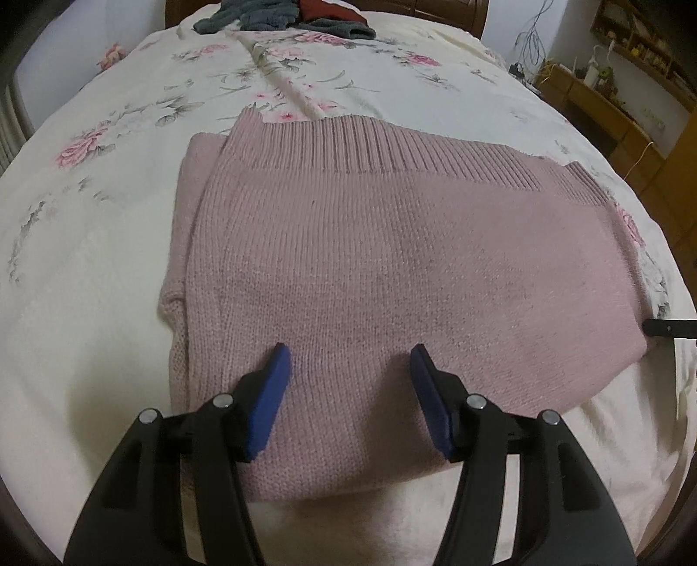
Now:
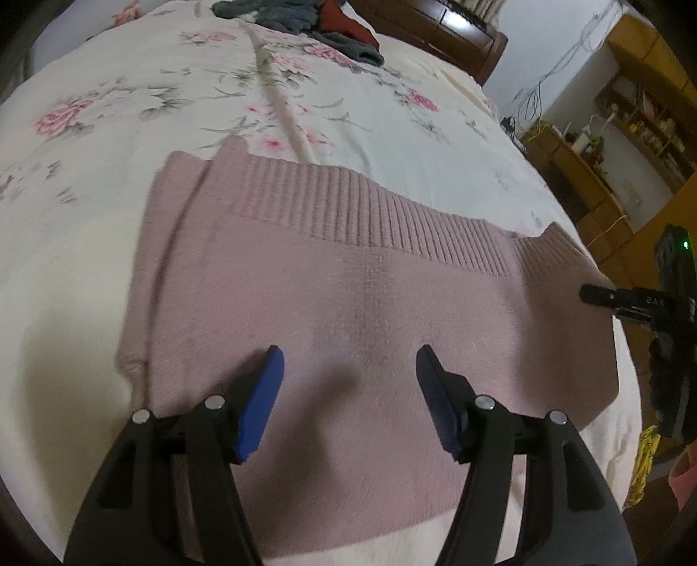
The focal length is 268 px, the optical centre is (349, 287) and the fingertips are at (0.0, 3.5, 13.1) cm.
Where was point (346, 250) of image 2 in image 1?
[371, 178]
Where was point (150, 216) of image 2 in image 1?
[181, 187]
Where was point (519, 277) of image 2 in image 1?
[554, 192]
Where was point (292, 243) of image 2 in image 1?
[316, 179]
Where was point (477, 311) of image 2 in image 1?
[515, 219]
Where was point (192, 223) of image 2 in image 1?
[218, 179]
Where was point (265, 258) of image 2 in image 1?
[294, 194]
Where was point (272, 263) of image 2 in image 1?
[301, 197]
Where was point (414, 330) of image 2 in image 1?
[455, 233]
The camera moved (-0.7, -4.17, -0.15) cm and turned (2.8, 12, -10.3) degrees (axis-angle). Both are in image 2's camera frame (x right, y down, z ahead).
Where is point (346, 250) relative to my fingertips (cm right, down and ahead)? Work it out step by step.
In image 1: (371, 178)
Lens distortion: too large to triangulate
Estimated depth: about 18.2 cm
Right of the camera = (x - centre x) * depth / focal length = (346 - 349) * 18.2 / 268 = -0.2 cm
Down from the camera = (y - centre y) * depth / focal length = (250 - 287) * 18.2 / 268 = -2.5 cm
Offset = (right, down, depth) - fingertips = (-0.2, -2.5, 18.2) - (0.0, 3.5, 13.1) = (-0.2, -6.0, 5.1) cm
Would closing now pinch that exact spot? no
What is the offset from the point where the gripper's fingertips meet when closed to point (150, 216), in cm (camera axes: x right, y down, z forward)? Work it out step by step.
In image 1: (181, 187)
Lens distortion: too large to triangulate
Estimated depth: about 13.4 cm
Right of the camera: about -12.9 cm
Down from the camera: about -4.6 cm
Offset = (right, down, depth) - fingertips = (-12.9, -4.6, 13.4) - (0.0, 3.5, 13.1) = (-12.9, -8.1, 0.3) cm
Would closing now pinch that exact spot? no
